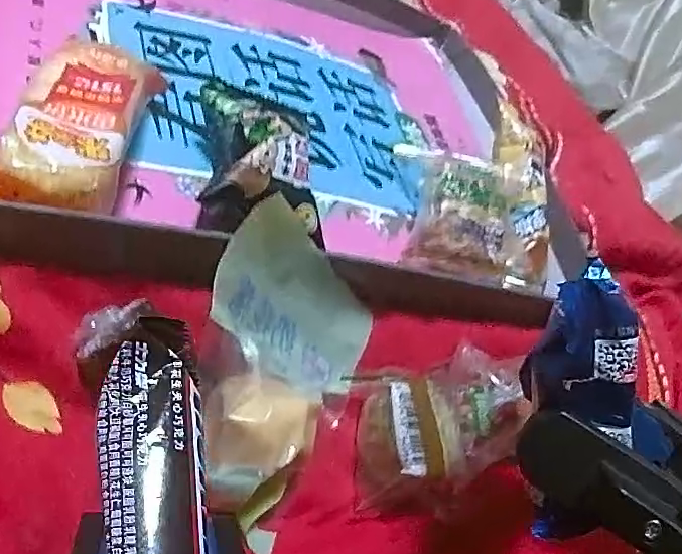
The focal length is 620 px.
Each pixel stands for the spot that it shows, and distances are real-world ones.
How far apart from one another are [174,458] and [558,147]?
38.9 cm

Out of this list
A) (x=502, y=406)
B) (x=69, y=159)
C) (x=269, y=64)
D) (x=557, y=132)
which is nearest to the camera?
(x=69, y=159)

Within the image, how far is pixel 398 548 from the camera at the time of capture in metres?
0.191

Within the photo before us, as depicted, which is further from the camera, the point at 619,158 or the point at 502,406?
the point at 619,158

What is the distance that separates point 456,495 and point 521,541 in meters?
0.041

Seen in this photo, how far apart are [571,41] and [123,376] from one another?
1593 mm

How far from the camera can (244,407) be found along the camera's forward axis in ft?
0.509

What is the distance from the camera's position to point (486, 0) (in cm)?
66.1

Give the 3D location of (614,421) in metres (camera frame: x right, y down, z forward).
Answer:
(0.068, 0.031, 0.138)

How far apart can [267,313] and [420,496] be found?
82mm

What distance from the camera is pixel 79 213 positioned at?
148mm

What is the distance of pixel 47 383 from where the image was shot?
14.8 centimetres

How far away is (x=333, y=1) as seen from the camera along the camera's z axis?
1.210ft

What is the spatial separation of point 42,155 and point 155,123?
81 millimetres

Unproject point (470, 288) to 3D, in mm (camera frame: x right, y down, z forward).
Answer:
(50, 3, 236)

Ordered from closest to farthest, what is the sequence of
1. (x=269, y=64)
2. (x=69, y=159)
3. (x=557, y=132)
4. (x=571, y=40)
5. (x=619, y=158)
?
(x=69, y=159)
(x=269, y=64)
(x=557, y=132)
(x=619, y=158)
(x=571, y=40)

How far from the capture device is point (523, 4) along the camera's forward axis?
1485 millimetres

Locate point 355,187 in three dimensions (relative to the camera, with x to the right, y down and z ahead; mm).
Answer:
(7, -39, 275)

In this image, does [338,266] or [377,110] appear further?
[377,110]

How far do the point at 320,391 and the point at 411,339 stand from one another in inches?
2.04

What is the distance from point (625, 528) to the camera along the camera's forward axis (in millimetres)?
128

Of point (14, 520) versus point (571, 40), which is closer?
point (14, 520)

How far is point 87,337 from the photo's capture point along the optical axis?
15.4 centimetres
